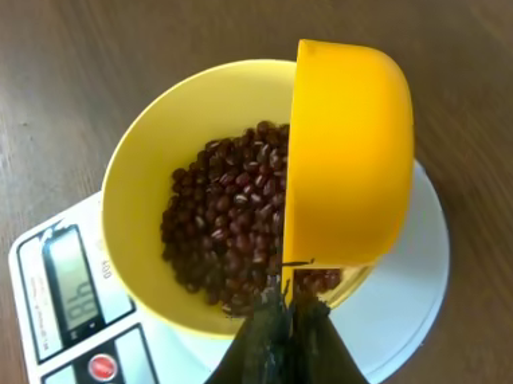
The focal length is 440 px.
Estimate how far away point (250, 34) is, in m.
0.325
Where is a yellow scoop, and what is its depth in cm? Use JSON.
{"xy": [352, 159], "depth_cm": 11.2}
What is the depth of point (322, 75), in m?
0.121
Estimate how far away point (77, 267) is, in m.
0.231
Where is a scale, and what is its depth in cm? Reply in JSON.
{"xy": [425, 245], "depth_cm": 20.1}
